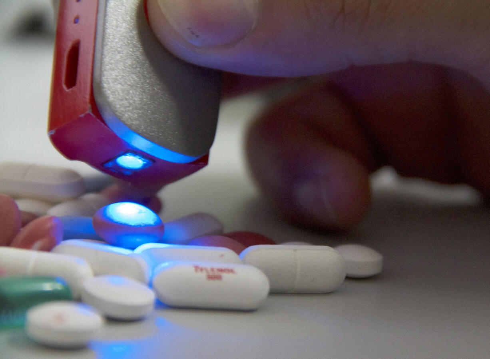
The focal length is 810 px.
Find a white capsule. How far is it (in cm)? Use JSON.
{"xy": [210, 285], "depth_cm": 11.8}
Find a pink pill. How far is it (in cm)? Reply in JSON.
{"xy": [127, 224], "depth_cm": 13.4}
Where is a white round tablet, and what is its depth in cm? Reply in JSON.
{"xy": [62, 324], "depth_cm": 10.2}
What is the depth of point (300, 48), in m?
0.140
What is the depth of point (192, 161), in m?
0.145
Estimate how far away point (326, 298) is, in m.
0.127
